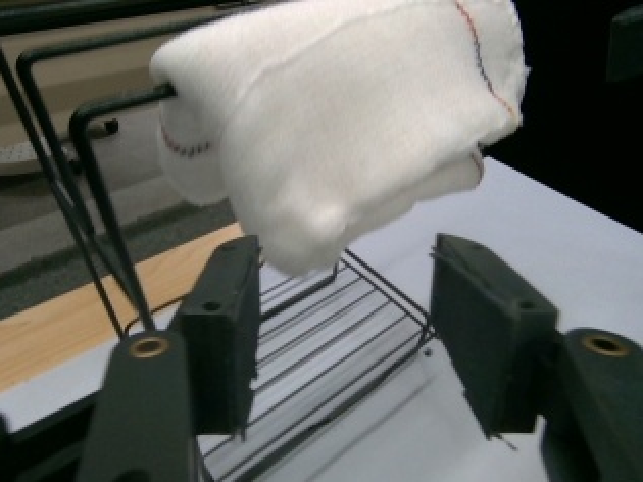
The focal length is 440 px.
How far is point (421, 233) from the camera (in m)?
0.49
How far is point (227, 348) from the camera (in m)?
0.08
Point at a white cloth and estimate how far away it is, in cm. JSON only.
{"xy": [345, 97], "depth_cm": 14.0}
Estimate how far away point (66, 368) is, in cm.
35.0
